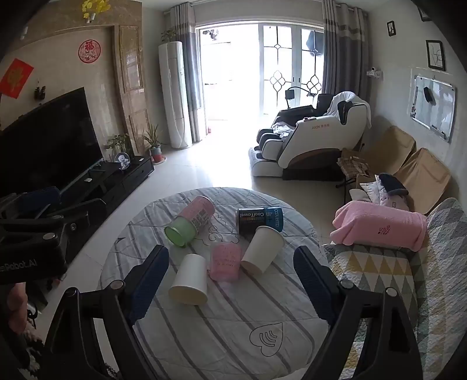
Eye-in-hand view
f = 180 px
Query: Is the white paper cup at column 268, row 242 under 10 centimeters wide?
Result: yes
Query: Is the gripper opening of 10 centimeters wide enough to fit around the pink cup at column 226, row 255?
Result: yes
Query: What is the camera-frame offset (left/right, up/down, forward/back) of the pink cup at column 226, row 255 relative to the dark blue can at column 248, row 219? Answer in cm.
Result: 4.9 centimeters left, then 6.1 centimeters down, then 7.0 centimeters back
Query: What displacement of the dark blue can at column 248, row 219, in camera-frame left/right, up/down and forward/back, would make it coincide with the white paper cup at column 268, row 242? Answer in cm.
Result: 3.4 centimeters right, then 4.0 centimeters down, then 5.4 centimeters back
